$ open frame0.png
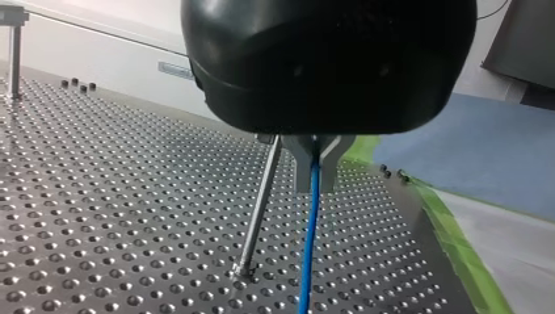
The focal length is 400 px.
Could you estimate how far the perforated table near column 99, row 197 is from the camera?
~34.5 cm

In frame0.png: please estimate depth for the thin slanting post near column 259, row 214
~28.3 cm

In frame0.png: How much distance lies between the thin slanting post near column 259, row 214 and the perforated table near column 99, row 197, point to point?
~15.3 cm

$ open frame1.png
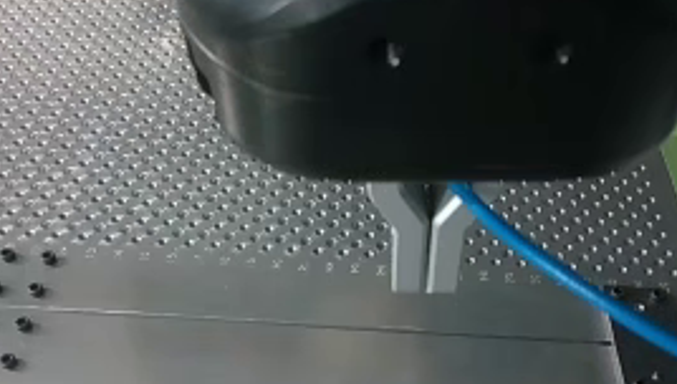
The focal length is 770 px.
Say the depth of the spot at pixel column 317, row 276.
~57.6 cm

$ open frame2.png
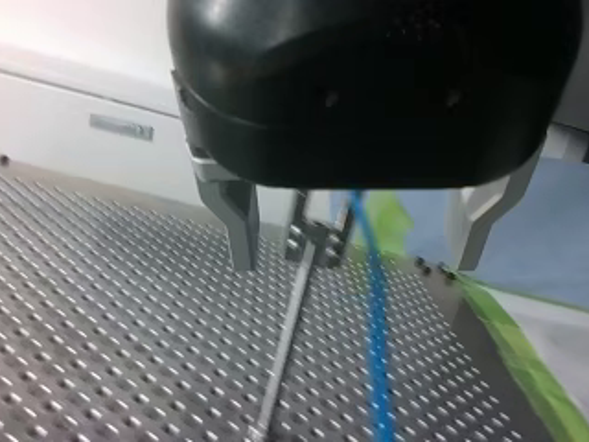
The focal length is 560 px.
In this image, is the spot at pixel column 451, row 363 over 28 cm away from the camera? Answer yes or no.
Yes

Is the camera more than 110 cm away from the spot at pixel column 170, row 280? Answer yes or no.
No

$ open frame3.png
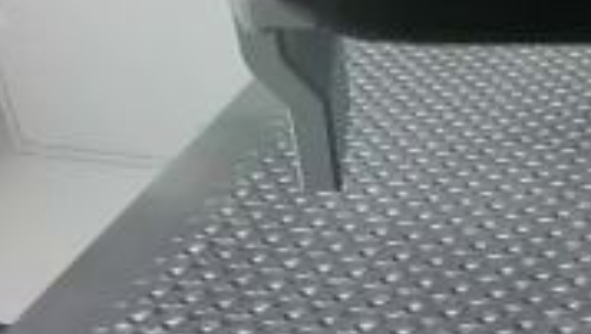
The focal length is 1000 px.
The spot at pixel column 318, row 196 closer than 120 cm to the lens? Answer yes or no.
Yes

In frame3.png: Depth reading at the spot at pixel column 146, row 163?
~204.8 cm

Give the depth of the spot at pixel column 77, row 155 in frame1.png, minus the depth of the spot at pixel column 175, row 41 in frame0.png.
-50.3 cm

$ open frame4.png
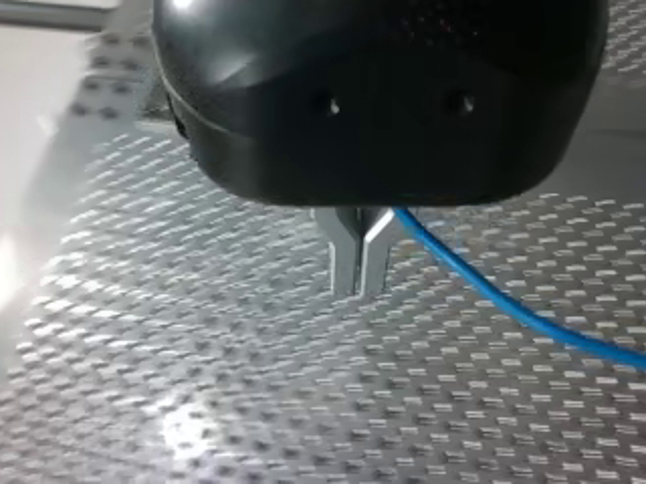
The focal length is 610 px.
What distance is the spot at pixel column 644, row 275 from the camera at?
~43.5 cm

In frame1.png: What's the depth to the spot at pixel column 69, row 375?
~50.8 cm

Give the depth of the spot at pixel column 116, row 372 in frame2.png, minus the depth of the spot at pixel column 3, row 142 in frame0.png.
-6.7 cm

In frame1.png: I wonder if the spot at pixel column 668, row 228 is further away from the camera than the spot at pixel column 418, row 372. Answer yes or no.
Yes

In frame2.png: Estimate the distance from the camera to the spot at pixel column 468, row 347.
~48.6 cm

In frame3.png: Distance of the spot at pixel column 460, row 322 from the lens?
~50.9 cm

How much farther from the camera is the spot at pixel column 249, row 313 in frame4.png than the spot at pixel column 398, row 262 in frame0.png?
7.1 cm

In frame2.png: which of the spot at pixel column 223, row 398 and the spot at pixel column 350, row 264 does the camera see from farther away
The spot at pixel column 350, row 264

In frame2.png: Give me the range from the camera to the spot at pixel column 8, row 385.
~29.3 cm

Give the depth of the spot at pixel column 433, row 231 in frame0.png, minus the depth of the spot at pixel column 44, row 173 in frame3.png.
-166.5 cm

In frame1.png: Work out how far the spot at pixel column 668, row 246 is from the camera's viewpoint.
~61.3 cm

